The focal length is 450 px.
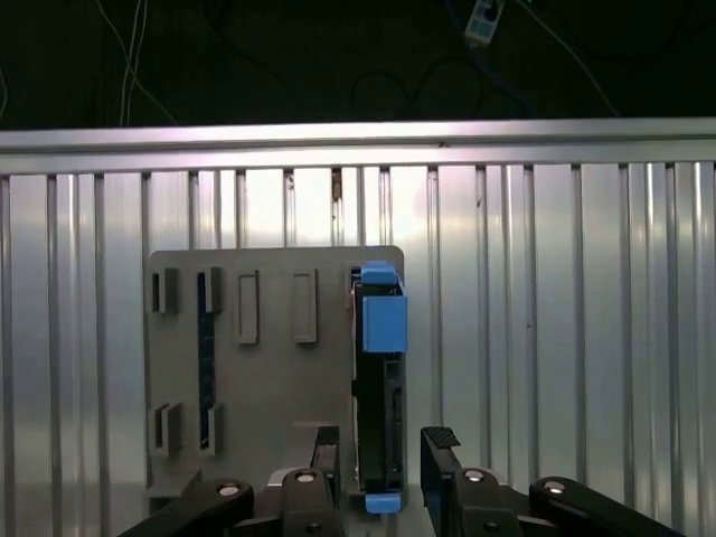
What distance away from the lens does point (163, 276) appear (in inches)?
13.29

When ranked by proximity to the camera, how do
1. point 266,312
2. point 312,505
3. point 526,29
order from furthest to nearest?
point 526,29 > point 266,312 > point 312,505

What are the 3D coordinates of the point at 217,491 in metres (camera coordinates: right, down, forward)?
(-0.032, 0.052, 0.104)

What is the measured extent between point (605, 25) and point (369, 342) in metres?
1.398

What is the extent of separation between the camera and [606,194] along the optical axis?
36.8 centimetres

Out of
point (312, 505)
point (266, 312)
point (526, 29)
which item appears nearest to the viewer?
point (312, 505)

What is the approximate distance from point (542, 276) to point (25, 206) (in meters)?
0.438

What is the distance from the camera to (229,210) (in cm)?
36.9

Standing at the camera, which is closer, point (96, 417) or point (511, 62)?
point (96, 417)

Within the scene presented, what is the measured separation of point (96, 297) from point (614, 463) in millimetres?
455

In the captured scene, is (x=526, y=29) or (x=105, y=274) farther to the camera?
(x=526, y=29)

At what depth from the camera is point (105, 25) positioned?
4.007 ft

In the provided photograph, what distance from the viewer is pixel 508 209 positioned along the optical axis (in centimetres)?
37.0

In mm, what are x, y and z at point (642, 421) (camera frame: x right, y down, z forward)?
(240, 123, 366)

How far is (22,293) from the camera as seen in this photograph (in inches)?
14.55

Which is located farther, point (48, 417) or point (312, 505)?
point (48, 417)

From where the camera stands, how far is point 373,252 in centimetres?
36.1

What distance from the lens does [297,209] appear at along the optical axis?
368 mm

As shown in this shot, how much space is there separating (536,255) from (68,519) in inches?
17.71

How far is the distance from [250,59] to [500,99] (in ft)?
2.278

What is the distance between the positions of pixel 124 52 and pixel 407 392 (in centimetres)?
130.6

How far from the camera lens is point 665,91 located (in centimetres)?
120.5

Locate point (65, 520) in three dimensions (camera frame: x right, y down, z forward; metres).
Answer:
(-0.244, 0.208, 0.369)
